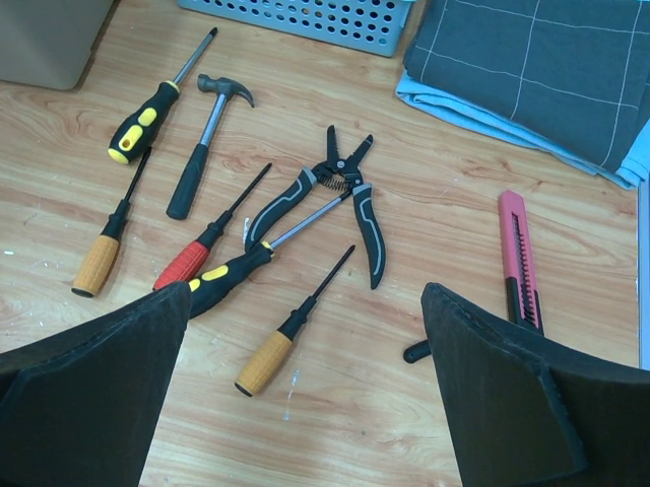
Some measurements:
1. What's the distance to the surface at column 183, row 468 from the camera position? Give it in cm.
Around 31 cm.
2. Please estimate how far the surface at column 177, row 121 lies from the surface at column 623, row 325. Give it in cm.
About 48 cm.
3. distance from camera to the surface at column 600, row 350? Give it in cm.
35 cm.
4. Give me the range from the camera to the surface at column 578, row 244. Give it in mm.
Its depth is about 386 mm.
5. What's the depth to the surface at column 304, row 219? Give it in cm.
Somewhere near 38 cm.
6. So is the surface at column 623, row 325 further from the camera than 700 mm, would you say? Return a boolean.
false
